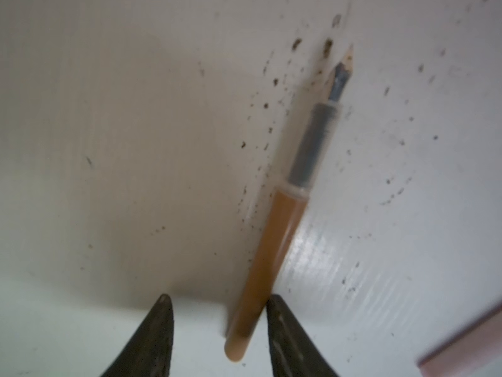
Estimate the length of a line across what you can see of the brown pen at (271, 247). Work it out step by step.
Real span ≈ 12.3 cm
Edges: (231, 360), (340, 61)
Span in the image = √((340 - 231)² + (360 - 61)²) = 318 px
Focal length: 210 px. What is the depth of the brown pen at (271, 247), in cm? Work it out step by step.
Distance from the camera = focal length · real span / span in the image = 210 · 12.3 / 318 = 8.1 cm
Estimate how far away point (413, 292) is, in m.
0.097
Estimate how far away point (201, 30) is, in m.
0.067
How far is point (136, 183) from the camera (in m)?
0.082
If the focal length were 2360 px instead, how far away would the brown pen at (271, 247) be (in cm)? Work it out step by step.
Distance from the camera = focal length · real span / span in the image = 2360 · 12.3 / 318 = 91.3 cm
